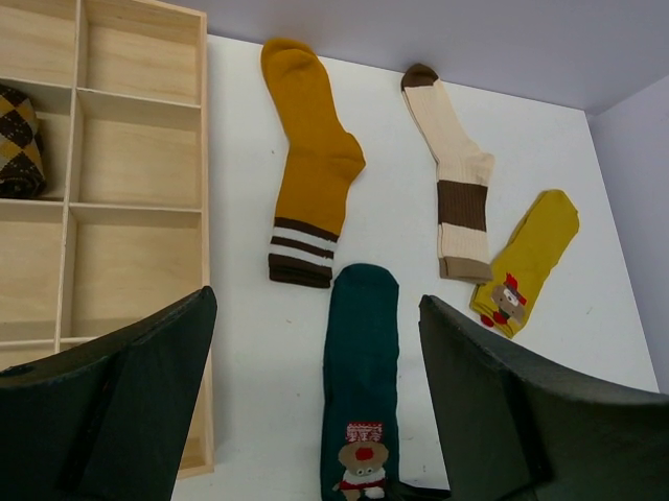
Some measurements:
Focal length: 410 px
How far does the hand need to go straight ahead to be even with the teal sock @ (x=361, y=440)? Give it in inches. About 1.5 inches.
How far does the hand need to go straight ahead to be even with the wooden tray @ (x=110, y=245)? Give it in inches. About 6.4 inches.
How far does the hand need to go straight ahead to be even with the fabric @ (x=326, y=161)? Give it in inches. About 12.3 inches.
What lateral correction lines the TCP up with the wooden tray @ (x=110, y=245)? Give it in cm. Left: 20.3 centimetres.
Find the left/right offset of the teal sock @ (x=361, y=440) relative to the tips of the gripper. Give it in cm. Right: 3.5 centimetres.
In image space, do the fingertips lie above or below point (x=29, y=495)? Above.
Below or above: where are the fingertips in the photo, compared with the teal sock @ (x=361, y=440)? Above.
